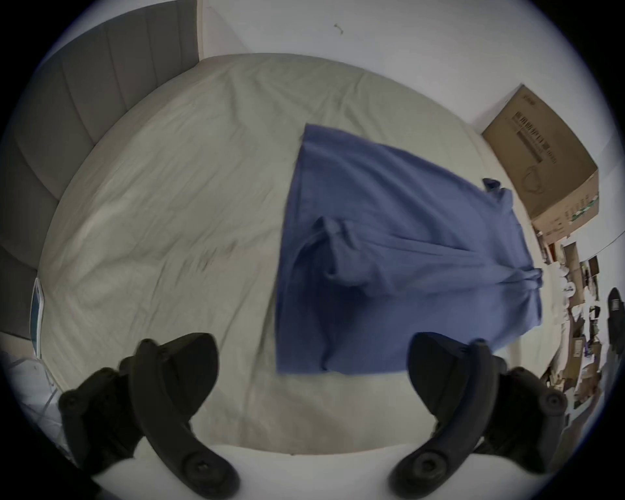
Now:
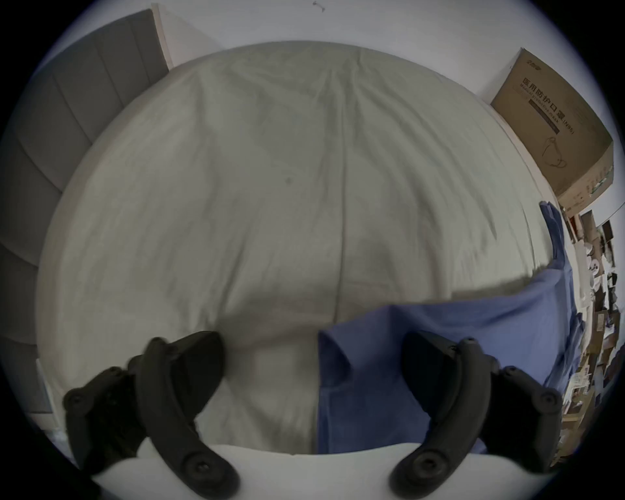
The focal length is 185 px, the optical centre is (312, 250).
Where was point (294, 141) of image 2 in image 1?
[291, 138]
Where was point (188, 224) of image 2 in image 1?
[230, 167]
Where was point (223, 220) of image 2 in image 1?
[249, 167]
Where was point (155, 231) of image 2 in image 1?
[208, 168]
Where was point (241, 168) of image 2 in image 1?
[261, 147]
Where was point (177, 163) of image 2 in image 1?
[223, 138]
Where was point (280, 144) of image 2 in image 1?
[283, 139]
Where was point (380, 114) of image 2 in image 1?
[348, 129]
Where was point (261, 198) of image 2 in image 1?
[270, 161]
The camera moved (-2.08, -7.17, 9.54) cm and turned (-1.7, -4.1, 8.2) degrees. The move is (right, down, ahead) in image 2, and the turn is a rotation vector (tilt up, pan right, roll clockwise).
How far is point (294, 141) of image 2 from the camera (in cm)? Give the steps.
Same point in image 1: (291, 138)
Lens distortion: too large to triangulate
Depth by eye: about 11.8 cm
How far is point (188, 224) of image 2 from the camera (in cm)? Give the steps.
Same point in image 1: (230, 167)
Lens distortion: too large to triangulate
Depth by eye: about 9.1 cm
